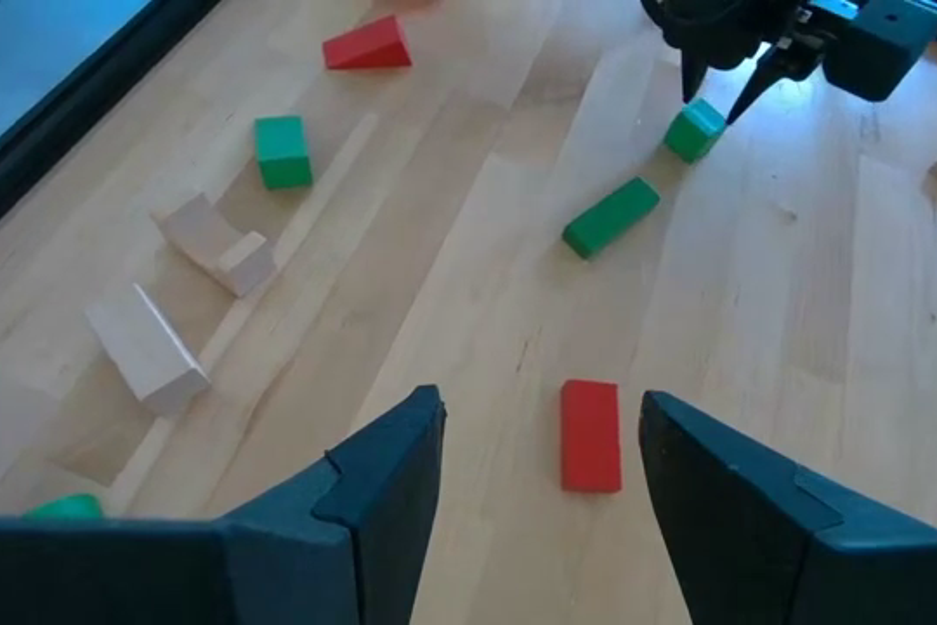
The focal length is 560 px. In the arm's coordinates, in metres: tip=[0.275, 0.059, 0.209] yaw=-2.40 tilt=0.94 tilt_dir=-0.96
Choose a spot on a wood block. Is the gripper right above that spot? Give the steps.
Wood block: at (143, 344)
Going straight down, the gripper lands at: (438, 581)
Error right in the picture ≈ -0.159 m
Error up in the picture ≈ 0.099 m
Picture right, in the arm's axes = (cos(yaw), sin(yaw)) = (cos(-2.40), sin(-2.40)) = (-0.737, -0.675)
Picture up, in the arm's axes = (-sin(yaw), cos(yaw)) = (0.675, -0.737)
Move = error right × picture right + error up × picture up = -0.159 × (-0.737, -0.675) + 0.099 × (0.675, -0.737) = (0.184, 0.034) m
Goal = tip + move = (0.275, 0.059) + (0.184, 0.034) = (0.459, 0.093) m
Length of the move = √(0.184² + 0.034²) = 0.187 m
Lined up (within 0.02 m)? 0.187 ≥ 0.02, so no
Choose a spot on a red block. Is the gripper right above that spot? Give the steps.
Red block: at (589, 398)
Going straight down, the gripper lands at: (438, 581)
Error right in the picture ≈ 0.081 m
Error up in the picture ≈ 0.098 m
Picture right, in the arm's axes = (cos(yaw), sin(yaw)) = (cos(-2.40), sin(-2.40)) = (-0.737, -0.675)
Picture up, in the arm's axes = (-sin(yaw), cos(yaw)) = (0.675, -0.737)
Move = error right × picture right + error up × picture up = 0.081 × (-0.737, -0.675) + 0.098 × (0.675, -0.737) = (0.006, -0.127) m
Goal = tip + move = (0.275, 0.059) + (0.006, -0.127) = (0.281, -0.068) m
Length of the move = √(0.006² + (-0.127)²) = 0.127 m
Lined up (within 0.02 m)? 0.127 ≥ 0.02, so no
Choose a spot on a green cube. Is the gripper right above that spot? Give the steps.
Green cube: at (281, 138)
Going straight down, the gripper lands at: (438, 581)
Error right in the picture ≈ -0.123 m
Error up in the picture ≈ 0.258 m
Picture right, in the arm's axes = (cos(yaw), sin(yaw)) = (cos(-2.40), sin(-2.40)) = (-0.737, -0.675)
Picture up, in the arm's axes = (-sin(yaw), cos(yaw)) = (0.675, -0.737)
Move = error right × picture right + error up × picture up = -0.123 × (-0.737, -0.675) + 0.258 × (0.675, -0.737) = (0.265, -0.107) m
Goal = tip + move = (0.275, 0.059) + (0.265, -0.107) = (0.540, -0.048) m
Length of the move = √(0.265² + (-0.107)²) = 0.286 m
Lined up (within 0.02 m)? 0.286 ≥ 0.02, so no
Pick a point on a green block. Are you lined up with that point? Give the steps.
Green block: at (629, 205)
Going straight down, the gripper lands at: (438, 581)
Error right in the picture ≈ 0.117 m
Error up in the picture ≈ 0.243 m
Picture right, in the arm's axes = (cos(yaw), sin(yaw)) = (cos(-2.40), sin(-2.40)) = (-0.737, -0.675)
Picture up, in the arm's axes = (-sin(yaw), cos(yaw)) = (0.675, -0.737)
Move = error right × picture right + error up × picture up = 0.117 × (-0.737, -0.675) + 0.243 × (0.675, -0.737) = (0.078, -0.258) m
Goal = tip + move = (0.275, 0.059) + (0.078, -0.258) = (0.353, -0.199) m
Length of the move = √(0.078² + (-0.258)²) = 0.270 m
Lined up (within 0.02 m)? 0.270 ≥ 0.02, so no
